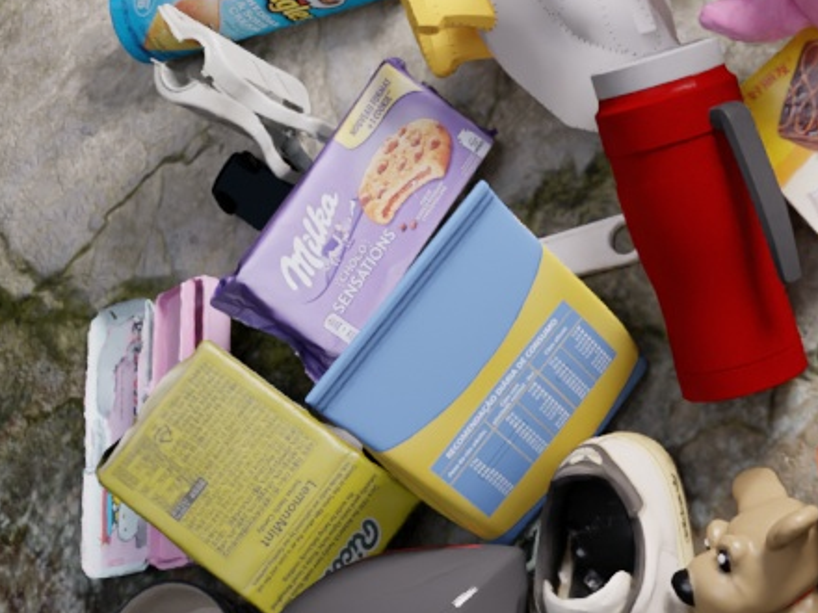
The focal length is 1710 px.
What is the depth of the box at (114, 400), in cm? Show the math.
Opposite edges: (179, 284), (160, 569)
Actual size across the view ≈ 20.3 cm
Size in pixels = √((179 - 160)² + (569 - 284)²) = 286 px
Depth = focal length · actual size / size in pixels = 1710 · 20.3 / 286 = 121.4 cm
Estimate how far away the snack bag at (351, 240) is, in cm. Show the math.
Opposite edges: (442, 98), (267, 333)
Actual size across the view ≈ 19.3 cm
Size in pixels = √((442 - 267)² + (333 - 98)²) = 293 px
Depth = focal length · actual size / size in pixels = 1710 · 19.3 / 293 = 112.6 cm
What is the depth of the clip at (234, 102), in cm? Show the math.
Opposite edges: (157, 9), (333, 130)
Actual size across the view ≈ 14.8 cm
Size in pixels = √((333 - 157)² + (130 - 9)²) = 214 px
Depth = focal length · actual size / size in pixels = 1710 · 14.8 / 214 = 118.3 cm
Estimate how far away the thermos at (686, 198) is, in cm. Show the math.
Opposite edges: (651, 55), (764, 391)
Actual size across the view ≈ 20.3 cm
Size in pixels = √((764 - 651)² + (391 - 55)²) = 354 px
Depth = focal length · actual size / size in pixels = 1710 · 20.3 / 354 = 98.1 cm
